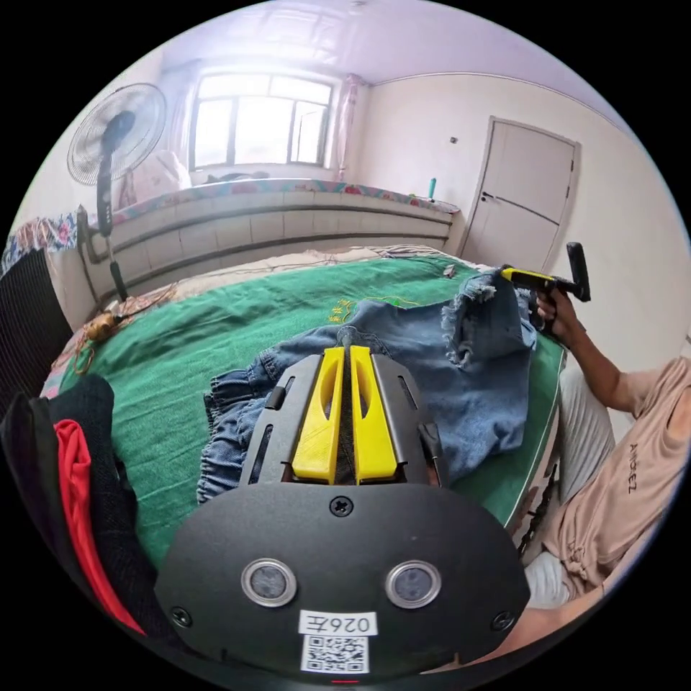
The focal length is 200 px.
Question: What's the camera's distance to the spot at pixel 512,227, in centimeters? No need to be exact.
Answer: The spot at pixel 512,227 sits about 180 centimeters away.

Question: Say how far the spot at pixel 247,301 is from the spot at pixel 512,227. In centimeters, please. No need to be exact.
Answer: Roughly 310 centimeters in a straight line.

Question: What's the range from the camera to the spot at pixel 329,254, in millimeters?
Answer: Its depth is about 888 millimeters.

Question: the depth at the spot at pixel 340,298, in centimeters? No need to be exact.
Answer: Around 58 centimeters.

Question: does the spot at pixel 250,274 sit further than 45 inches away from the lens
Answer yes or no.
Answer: no

